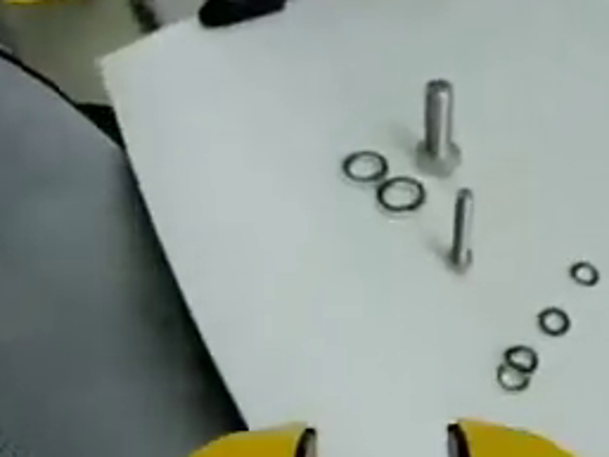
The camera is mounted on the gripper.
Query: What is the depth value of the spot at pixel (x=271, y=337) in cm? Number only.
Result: 28.7
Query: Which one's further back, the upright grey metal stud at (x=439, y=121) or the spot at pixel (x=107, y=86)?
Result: spot at pixel (x=107, y=86)
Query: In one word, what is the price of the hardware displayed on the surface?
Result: Indeterminable
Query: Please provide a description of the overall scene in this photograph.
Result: Two metal bolts and several ring-shaped pieces resembling washers are laid out on a plain white surface. A dark grey area lies beyond the surface on the left, with a black object and a patch of yellow near the top. Two yellow, dark-tipped parts, apparently the gripper's fingers, enter the view from the bottom edge.
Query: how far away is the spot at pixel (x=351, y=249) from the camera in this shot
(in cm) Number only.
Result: 32.0
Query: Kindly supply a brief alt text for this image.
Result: Metal fasteners and rings on a white surface
